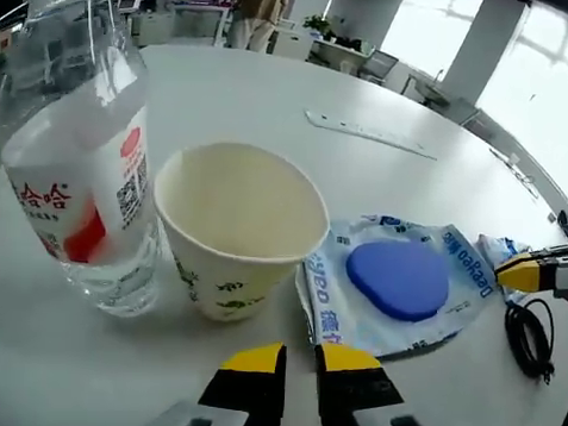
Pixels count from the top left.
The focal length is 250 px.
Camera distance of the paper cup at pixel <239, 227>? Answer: 14.0 cm
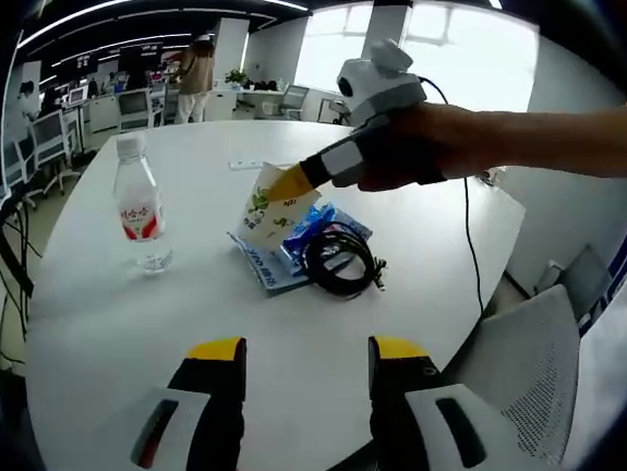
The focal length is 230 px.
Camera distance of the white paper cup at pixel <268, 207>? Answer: 22.0 cm
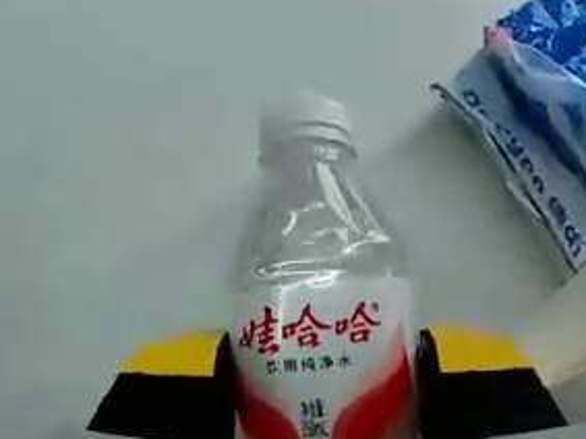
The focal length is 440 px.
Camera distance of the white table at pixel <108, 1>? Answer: 21.5 cm
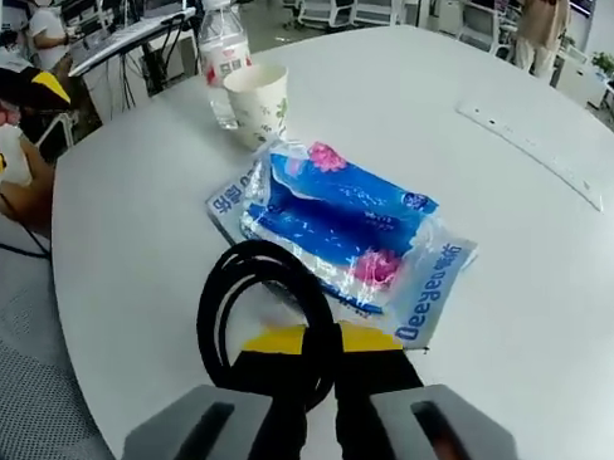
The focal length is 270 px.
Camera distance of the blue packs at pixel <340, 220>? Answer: 18.6 cm
